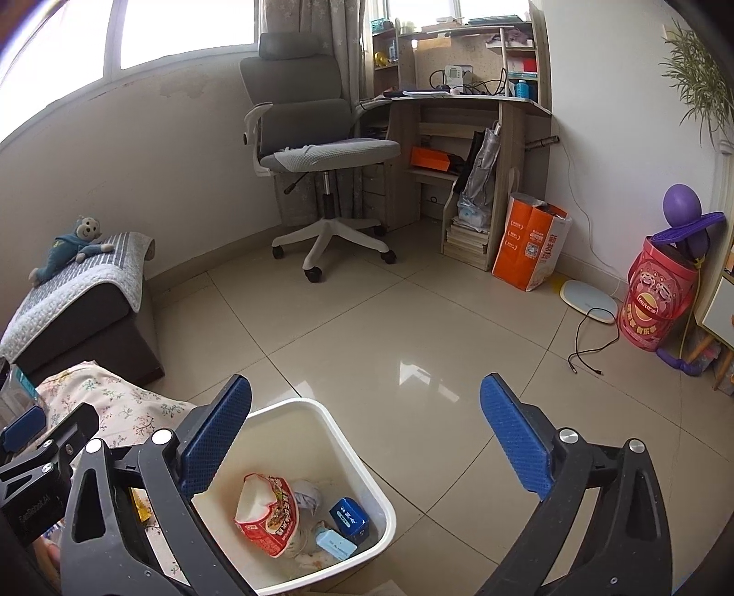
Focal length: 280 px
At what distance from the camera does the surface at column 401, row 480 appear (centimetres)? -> 46.9cm
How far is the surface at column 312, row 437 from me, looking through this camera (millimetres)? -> 352mm
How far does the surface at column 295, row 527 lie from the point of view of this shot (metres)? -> 0.302m
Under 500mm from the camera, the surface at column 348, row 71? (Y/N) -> N
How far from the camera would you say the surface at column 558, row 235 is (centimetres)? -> 83.1cm
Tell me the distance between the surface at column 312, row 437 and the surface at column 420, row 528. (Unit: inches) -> 11.2in
